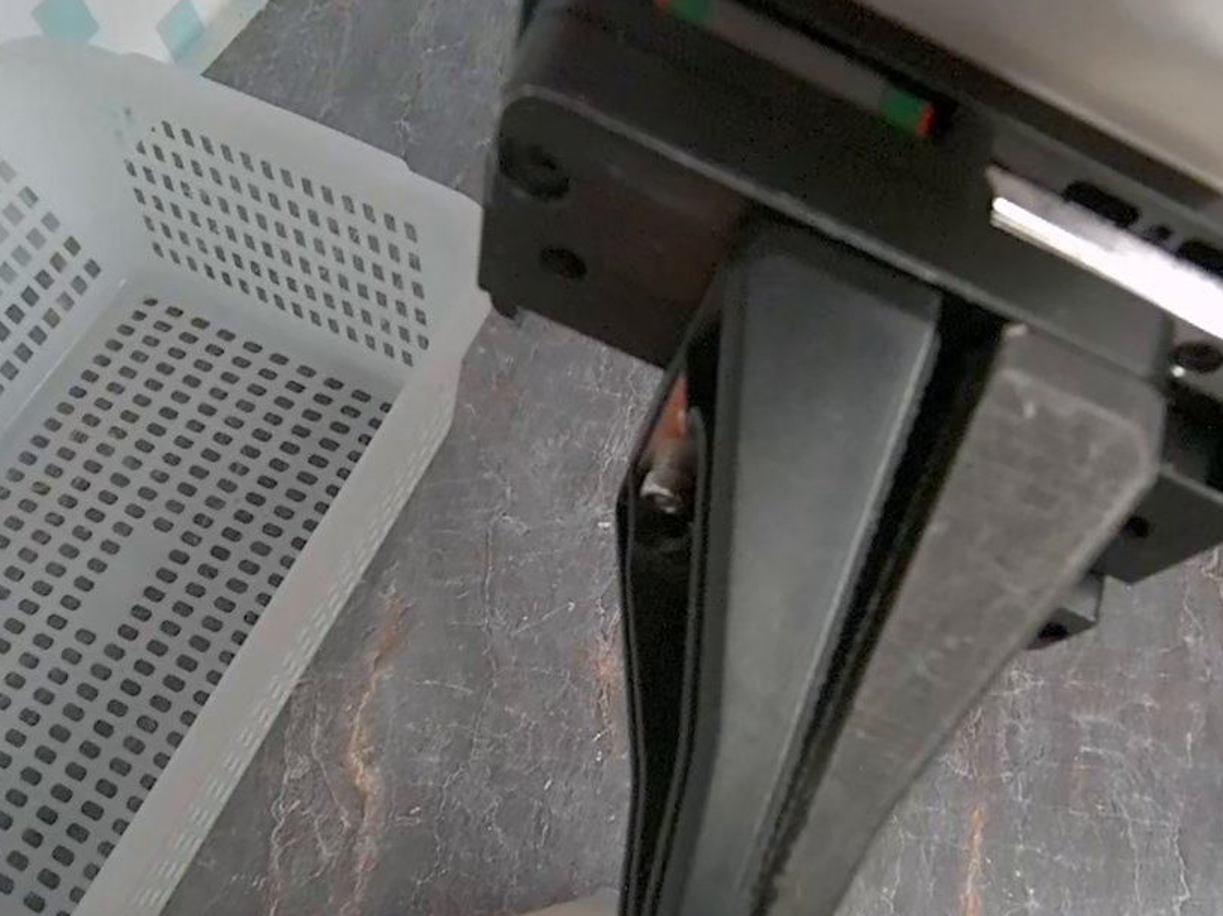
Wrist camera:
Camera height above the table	42.2 cm.
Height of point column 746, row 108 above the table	35.1 cm.
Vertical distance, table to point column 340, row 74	0.0 cm.
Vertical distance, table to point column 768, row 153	35.0 cm.
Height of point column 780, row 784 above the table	32.4 cm.
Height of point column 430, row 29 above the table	0.0 cm.
